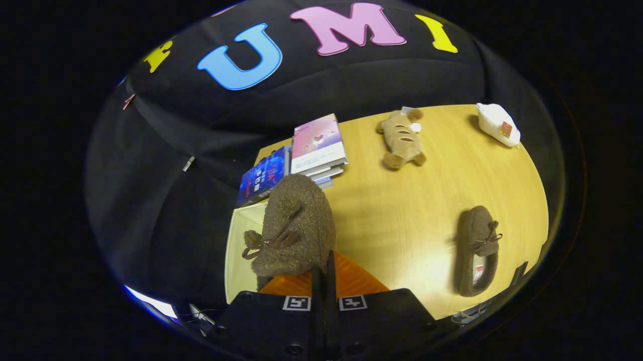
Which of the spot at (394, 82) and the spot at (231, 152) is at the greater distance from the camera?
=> the spot at (231, 152)
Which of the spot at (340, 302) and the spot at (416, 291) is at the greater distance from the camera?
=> the spot at (416, 291)
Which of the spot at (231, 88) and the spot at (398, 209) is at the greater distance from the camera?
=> the spot at (231, 88)
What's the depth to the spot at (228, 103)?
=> 55.7 cm
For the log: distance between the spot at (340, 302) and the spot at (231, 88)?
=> 79.8 cm
